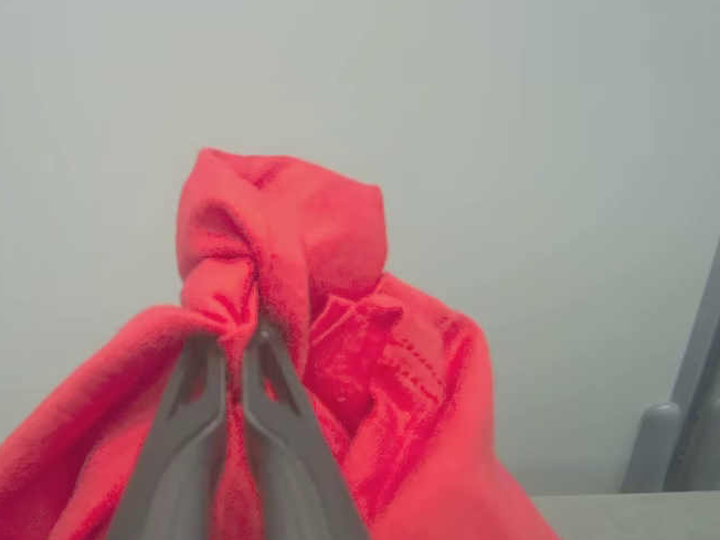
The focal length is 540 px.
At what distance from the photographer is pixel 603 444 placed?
0.662 meters

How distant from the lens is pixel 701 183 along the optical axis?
55.3 centimetres

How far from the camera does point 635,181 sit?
54.1 centimetres

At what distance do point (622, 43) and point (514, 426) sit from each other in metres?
0.386

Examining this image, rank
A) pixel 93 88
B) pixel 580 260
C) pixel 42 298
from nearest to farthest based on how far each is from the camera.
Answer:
1. pixel 93 88
2. pixel 42 298
3. pixel 580 260

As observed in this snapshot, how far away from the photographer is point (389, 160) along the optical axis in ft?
1.628

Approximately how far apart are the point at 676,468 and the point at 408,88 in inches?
21.83

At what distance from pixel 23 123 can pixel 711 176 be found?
61.4 centimetres

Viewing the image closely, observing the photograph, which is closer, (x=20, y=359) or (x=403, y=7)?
(x=403, y=7)

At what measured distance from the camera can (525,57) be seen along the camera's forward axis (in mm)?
482

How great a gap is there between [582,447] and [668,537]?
0.314 meters

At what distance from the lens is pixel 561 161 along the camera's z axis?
52.2 centimetres

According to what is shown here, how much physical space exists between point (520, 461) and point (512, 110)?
0.388 m

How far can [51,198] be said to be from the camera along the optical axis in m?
0.454

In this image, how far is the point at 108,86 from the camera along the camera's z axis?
1.407ft

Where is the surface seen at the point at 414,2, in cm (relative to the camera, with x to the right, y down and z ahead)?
(4.2, -21.1, 45.1)

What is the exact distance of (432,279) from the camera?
547 millimetres

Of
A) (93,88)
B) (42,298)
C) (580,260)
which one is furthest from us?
(580,260)

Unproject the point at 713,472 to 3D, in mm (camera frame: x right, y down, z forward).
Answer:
(403, 234, 690)

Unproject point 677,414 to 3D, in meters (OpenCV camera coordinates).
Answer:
(0.337, 0.157, 0.646)

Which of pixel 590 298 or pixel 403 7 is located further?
pixel 590 298

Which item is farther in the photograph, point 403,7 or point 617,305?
point 617,305

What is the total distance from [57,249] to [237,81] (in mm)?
231
